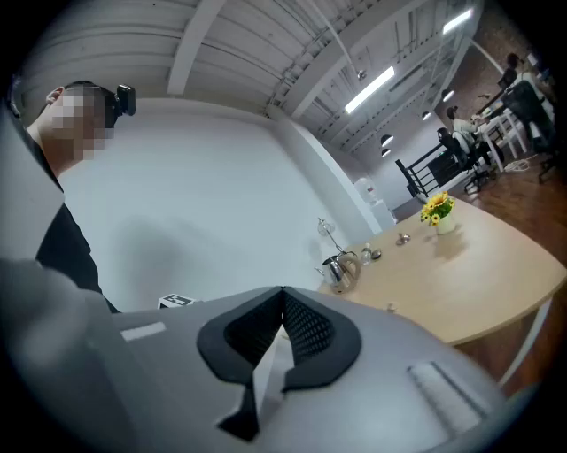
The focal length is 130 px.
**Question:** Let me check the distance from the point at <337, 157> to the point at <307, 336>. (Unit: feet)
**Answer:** 13.8 ft

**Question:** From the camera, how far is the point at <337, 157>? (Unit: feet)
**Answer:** 11.4 ft or so.

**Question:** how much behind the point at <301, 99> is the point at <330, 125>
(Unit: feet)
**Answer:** Around 4.5 ft, I think.

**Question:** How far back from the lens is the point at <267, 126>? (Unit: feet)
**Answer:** About 5.3 ft from the camera.

